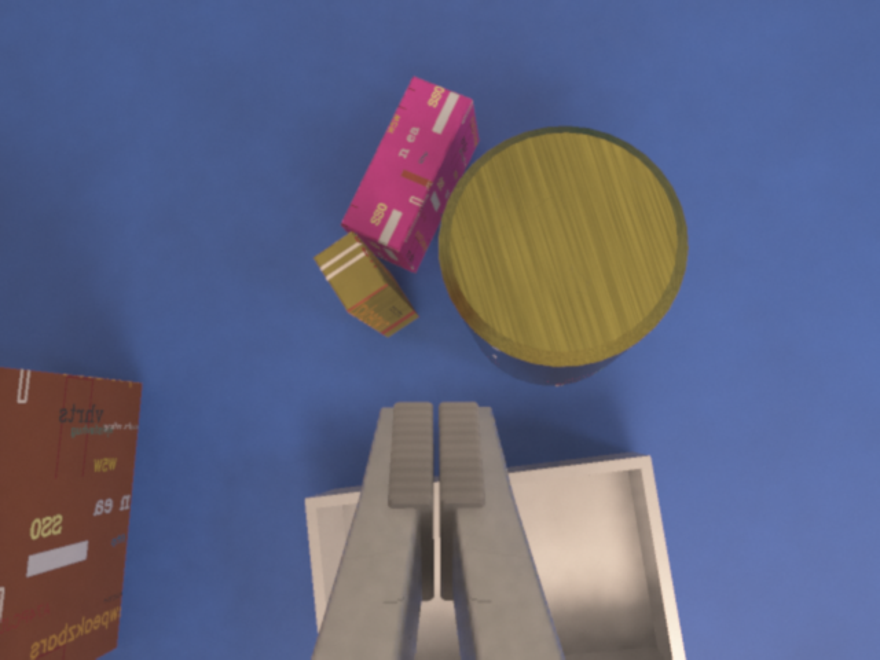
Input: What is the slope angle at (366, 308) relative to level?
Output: Roughly 89 degrees.
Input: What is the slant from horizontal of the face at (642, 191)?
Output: Roughly 0 degrees.
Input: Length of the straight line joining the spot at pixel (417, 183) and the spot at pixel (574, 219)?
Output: Roughly 10 cm.
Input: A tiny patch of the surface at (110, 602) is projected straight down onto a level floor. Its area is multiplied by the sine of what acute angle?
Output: Roughly 0 degrees.
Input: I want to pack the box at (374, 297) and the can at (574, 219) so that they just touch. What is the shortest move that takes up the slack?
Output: Roughly 2 cm.
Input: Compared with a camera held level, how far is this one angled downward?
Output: Roughly 80 degrees.
